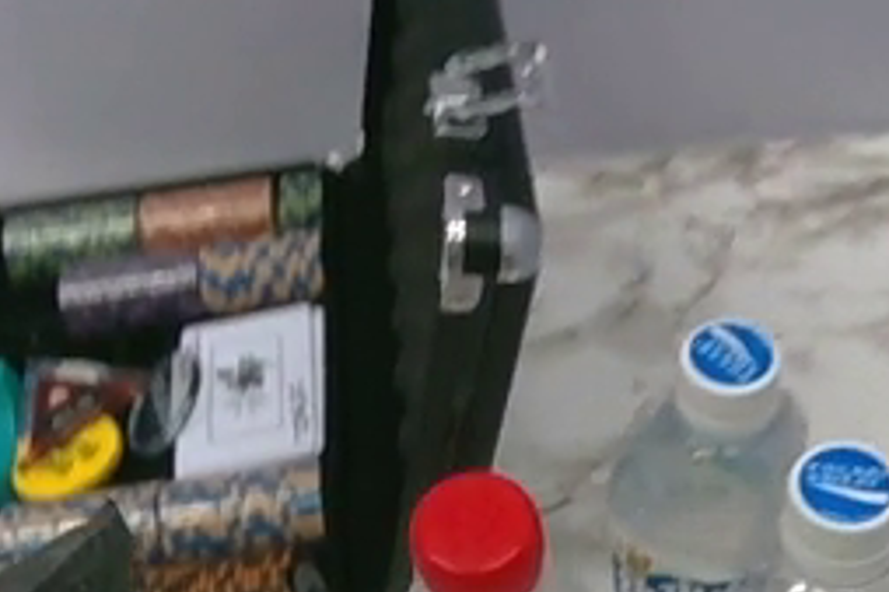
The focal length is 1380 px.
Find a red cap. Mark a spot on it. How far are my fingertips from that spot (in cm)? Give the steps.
Where the fingertips would meet: at (530, 557), depth ≈ 14.9 cm
Red cap: at (481, 534), depth ≈ 32.3 cm
Ahead = object depth − fingertip depth = 32.3 − 14.9 = 17.4 cm
Right of the fingertips ≈ -1.9 cm
Down from the fingertips ≈ 1.8 cm
Distance = √(ahead² + right² + down²) = √(17.4² + (-1.9)² + 1.8²) = 17.6 cm
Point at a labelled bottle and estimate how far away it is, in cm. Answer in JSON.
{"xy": [698, 481], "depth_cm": 41.7}
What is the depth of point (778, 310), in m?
0.682
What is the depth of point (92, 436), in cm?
62.4
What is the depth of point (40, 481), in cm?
60.7
